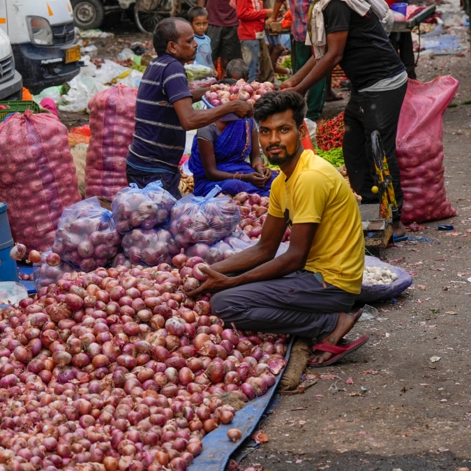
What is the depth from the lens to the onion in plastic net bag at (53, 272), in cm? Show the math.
Opposite edges: (35, 289), (73, 267)
True size across the line of sight: about 26.9 cm
Apparent size = sqrt((73 - 35)^2 + (289 - 267)^2) = 44 px
Focal length: about 850 px
Depth = focal length * true size / apparent size = 850 * 26.9 / 44 = 519.7 cm
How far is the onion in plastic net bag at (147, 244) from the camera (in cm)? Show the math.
Opposite edges: (123, 248), (179, 247)
True size across the line of sight: about 33.4 cm
Apparent size = sqrt((179 - 123)^2 + (248 - 247)^2) = 56 px
Depth = focal length * true size / apparent size = 850 * 33.4 / 56 = 507.0 cm
